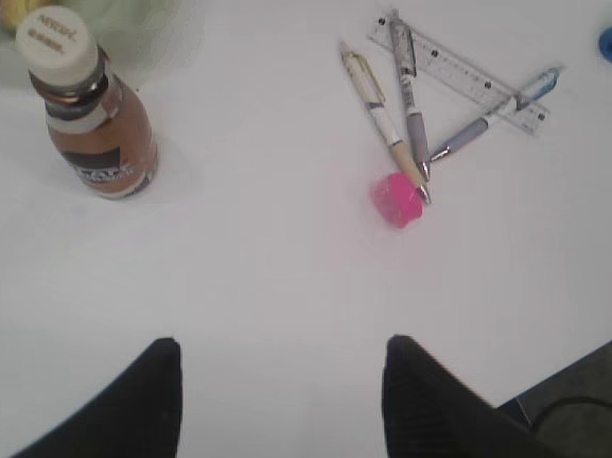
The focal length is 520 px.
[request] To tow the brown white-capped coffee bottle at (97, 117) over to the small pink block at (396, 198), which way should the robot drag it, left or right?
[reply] Right.
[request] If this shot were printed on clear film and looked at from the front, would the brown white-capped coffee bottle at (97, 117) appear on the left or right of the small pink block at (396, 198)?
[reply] Left.
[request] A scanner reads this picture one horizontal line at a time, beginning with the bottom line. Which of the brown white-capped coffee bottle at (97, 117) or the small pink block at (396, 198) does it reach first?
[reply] The small pink block.
